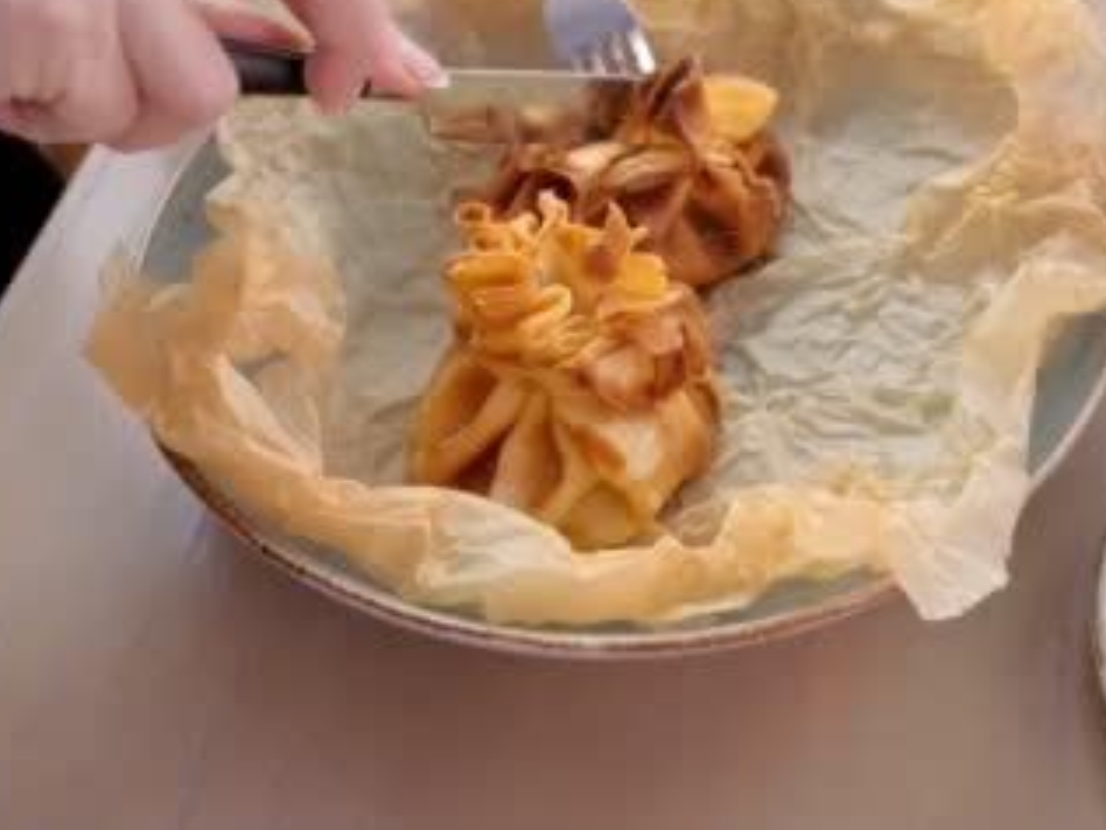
estimated depth of the crumpled parchment paper at column 803, row 341 (cm) ... 67.9
the golden brown pastry roll at column 568, row 376 to pixel column 68, row 520 dist (cm) ... 12.0
camera depth of the golden brown pastry roll at column 568, row 376 (cm) ... 63.9
pixel column 439, row 15-pixel column 1079, row 660 closer to camera ... pixel column 1079, row 660
the crumpled parchment paper at column 803, row 341 → pixel column 439, row 15 length (cm) ... 14.2
camera range to pixel column 386, row 243 (cm) ... 69.4
measured distance pixel column 1079, row 660 to pixel column 386, row 243 (cm) ... 22.1
